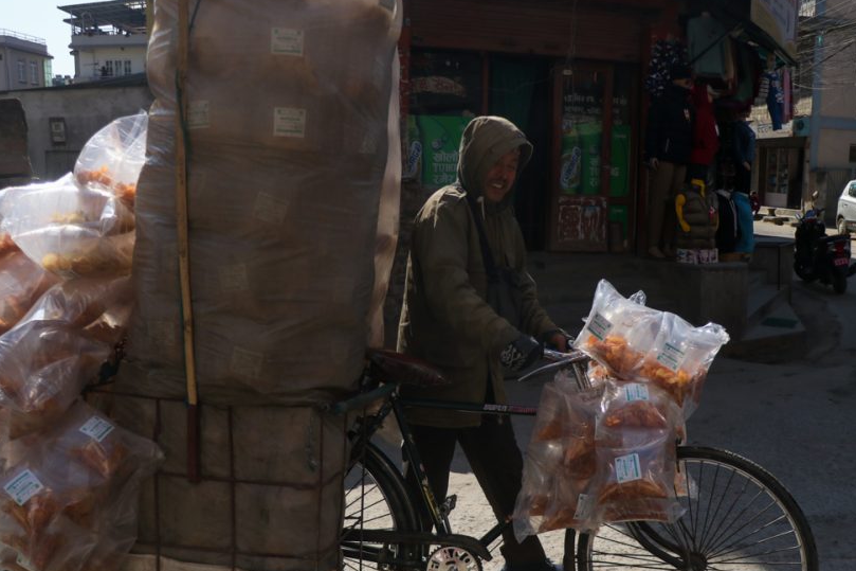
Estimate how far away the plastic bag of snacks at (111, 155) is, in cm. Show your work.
Opposite edges: (144, 111), (123, 204)
Real size ≈ 32.8 cm
Apparent size = √((144 − 123)² + (204 − 111)²) = 95 px
Focal length ≈ 900 px
Depth = focal length × real size ÷ apparent size = 900 × 32.8 ÷ 95 = 310.7 cm
